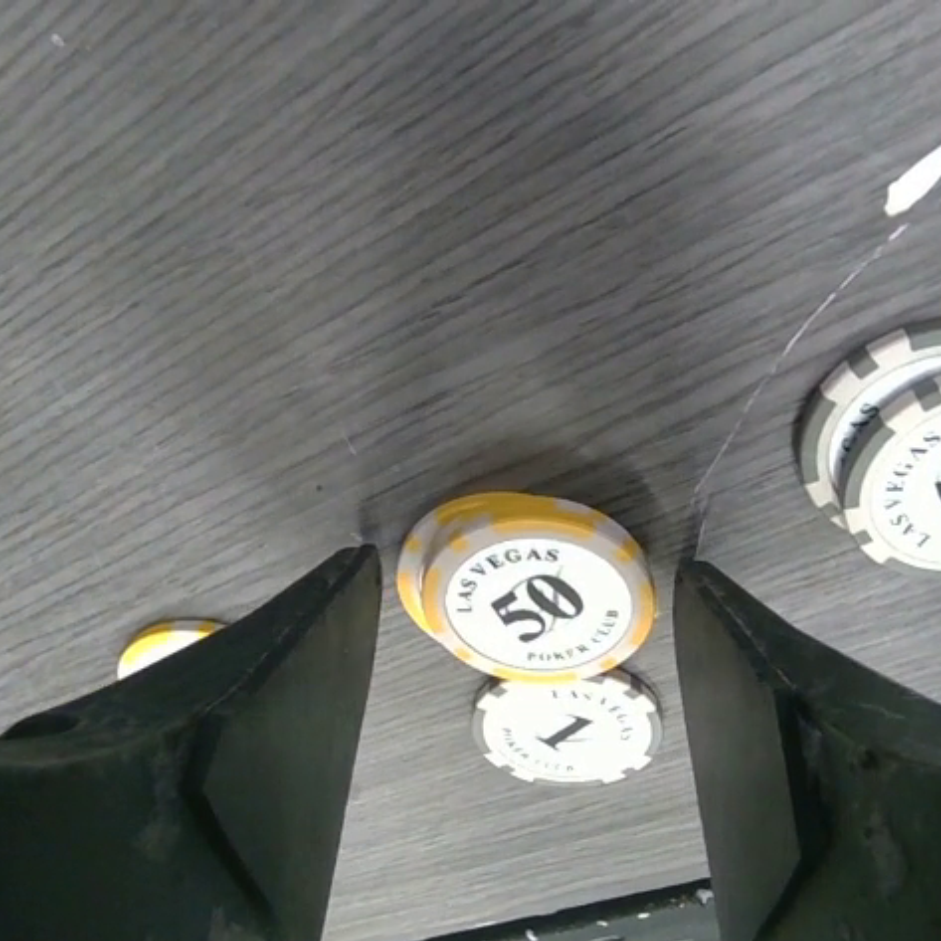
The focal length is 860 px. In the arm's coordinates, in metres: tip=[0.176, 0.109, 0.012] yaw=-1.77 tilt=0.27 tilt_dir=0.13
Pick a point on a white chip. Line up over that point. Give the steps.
White chip: at (571, 735)
Where the gripper would land: (520, 577)
Error right in the picture ~ 0.009 m
Error up in the picture ~ -0.047 m
Picture right, in the arm's axes = (cos(yaw), sin(yaw)) = (cos(-1.77), sin(-1.77)) = (-0.198, -0.980)
Picture up, in the arm's axes = (-sin(yaw), cos(yaw)) = (0.980, -0.198)
Move = error right * picture right + error up * picture up = 0.009 * (-0.198, -0.980) + (-0.047) * (0.980, -0.198) = (-0.048, 0.000) m
Goal = tip + move = (0.176, 0.109) + (-0.048, 0.000) = (0.128, 0.109) m
Distance to move = sqrt((-0.048)**2 + 0.000**2) = 0.048 m
Already lined up (within 0.02 m)? 0.048 >= 0.02, so no
